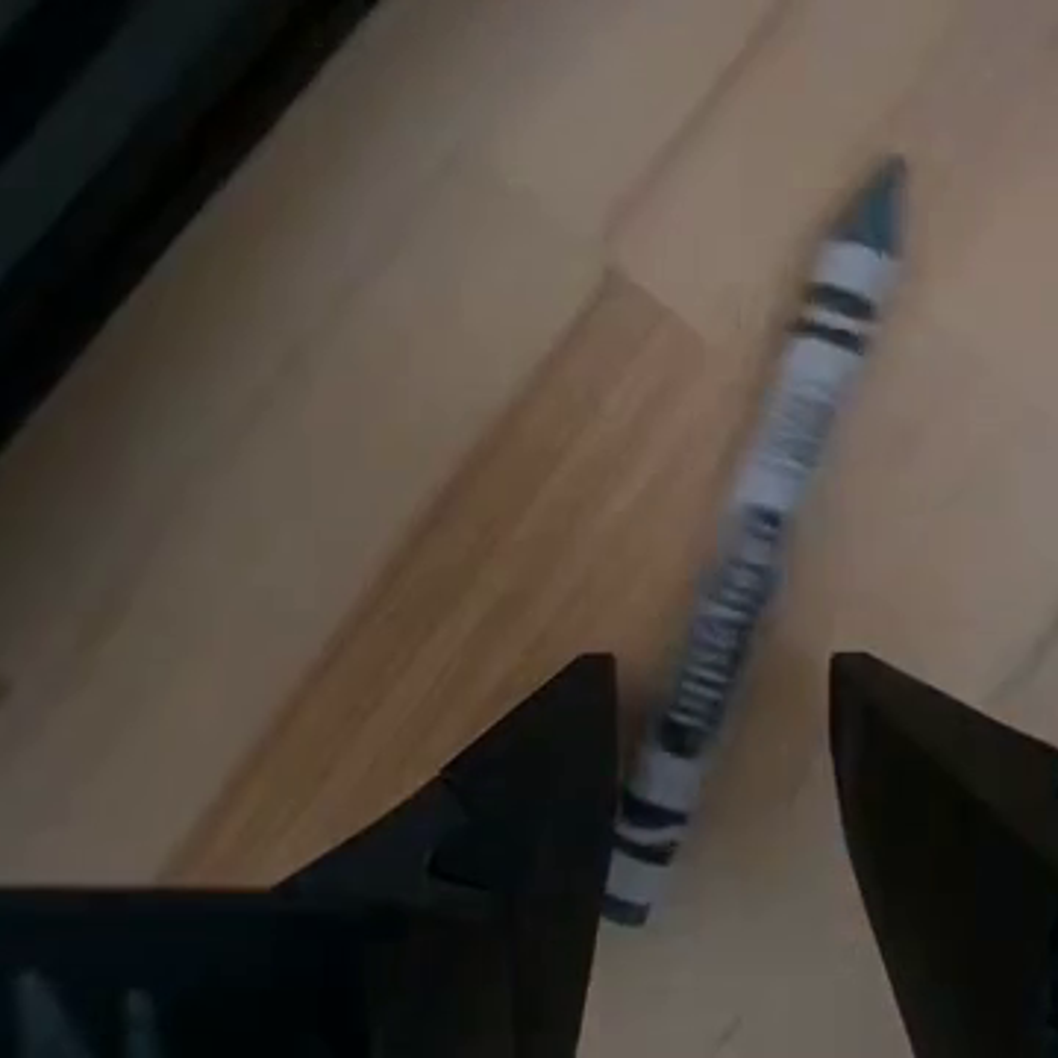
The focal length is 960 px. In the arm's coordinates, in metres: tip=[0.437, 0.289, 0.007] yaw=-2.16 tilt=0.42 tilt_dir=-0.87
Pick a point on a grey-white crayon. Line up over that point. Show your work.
Grey-white crayon: at (768, 506)
Spot straight below the gripper: (741, 703)
Error right in the picture ≈ 0.002 m
Error up in the picture ≈ 0.022 m
Picture right, in the arm's axes = (cos(yaw), sin(yaw)) = (cos(-2.16), sin(-2.16)) = (-0.556, -0.831)
Picture up, in the arm's axes = (-sin(yaw), cos(yaw)) = (0.831, -0.556)
Move = error right × picture right + error up × picture up = 0.002 × (-0.556, -0.831) + 0.022 × (0.831, -0.556) = (0.017, -0.014) m
Goal = tip + move = (0.437, 0.289) + (0.017, -0.014) = (0.454, 0.275) m
Length of the move = √(0.017² + (-0.014)²) = 0.022 m
Lined up to begin with (within 0.02 m)? 0.022 ≥ 0.02, so no
